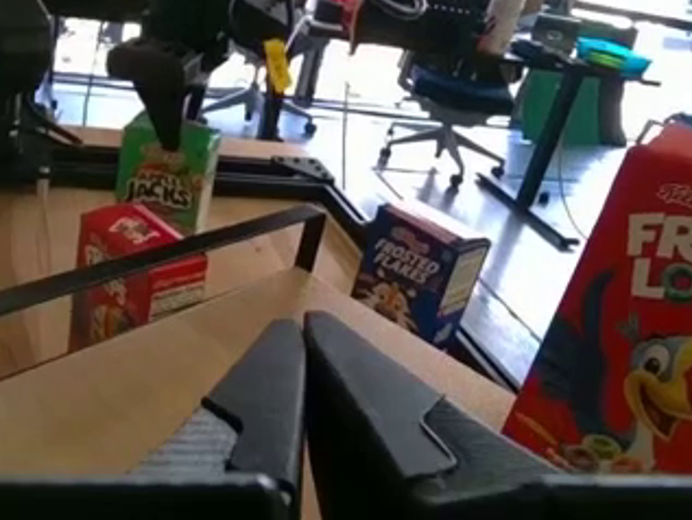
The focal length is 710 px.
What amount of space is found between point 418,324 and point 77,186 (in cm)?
38.6

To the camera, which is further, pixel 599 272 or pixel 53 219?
pixel 53 219

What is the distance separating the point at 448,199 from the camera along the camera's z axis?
3555 mm

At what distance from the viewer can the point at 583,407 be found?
228mm

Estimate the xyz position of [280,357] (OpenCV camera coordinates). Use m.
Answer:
(-0.008, 0.012, 0.086)

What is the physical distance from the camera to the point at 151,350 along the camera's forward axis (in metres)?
0.260

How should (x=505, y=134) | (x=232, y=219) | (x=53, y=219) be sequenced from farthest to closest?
(x=505, y=134) → (x=232, y=219) → (x=53, y=219)

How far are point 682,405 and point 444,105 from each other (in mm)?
3518

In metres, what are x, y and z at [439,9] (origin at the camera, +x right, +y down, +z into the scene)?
(0.338, -0.927, 2.642)

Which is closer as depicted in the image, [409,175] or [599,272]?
[599,272]

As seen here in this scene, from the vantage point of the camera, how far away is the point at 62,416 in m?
0.219

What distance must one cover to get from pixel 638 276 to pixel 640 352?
2.2 centimetres

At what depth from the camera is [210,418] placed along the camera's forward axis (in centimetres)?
7.0

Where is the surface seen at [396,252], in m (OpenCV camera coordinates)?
(0.033, -0.006, 0.518)

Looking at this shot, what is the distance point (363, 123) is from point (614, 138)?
149.0 centimetres

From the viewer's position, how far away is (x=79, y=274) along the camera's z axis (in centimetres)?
23.0

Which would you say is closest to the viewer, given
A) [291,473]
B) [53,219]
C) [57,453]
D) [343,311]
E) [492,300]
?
[291,473]

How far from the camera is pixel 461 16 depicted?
105.25 inches

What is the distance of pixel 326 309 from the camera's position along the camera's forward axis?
12.63 inches

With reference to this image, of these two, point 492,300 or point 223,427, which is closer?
point 223,427

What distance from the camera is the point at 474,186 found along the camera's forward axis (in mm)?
3816

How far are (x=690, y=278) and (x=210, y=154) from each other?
429mm

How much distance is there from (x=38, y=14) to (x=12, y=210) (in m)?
0.180
